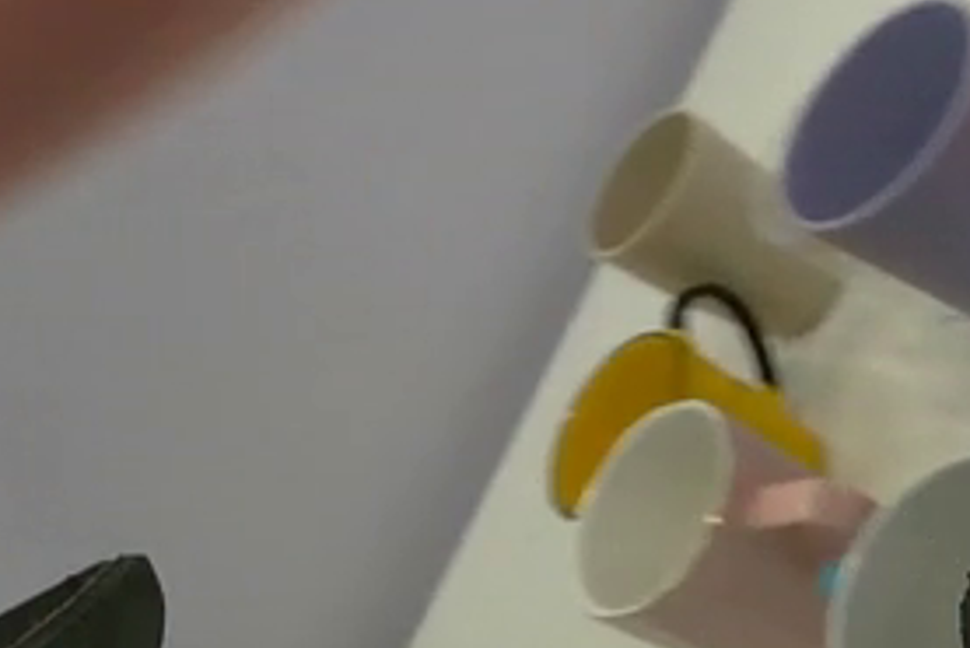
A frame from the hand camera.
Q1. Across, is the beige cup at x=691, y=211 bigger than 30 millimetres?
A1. yes

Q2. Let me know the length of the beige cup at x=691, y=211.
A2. 119 millimetres

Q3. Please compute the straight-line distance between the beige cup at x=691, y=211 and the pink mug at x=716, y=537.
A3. 197 millimetres

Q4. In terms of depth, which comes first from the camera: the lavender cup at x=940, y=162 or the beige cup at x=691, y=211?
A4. the lavender cup

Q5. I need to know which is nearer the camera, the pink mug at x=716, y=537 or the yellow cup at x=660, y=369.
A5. the pink mug

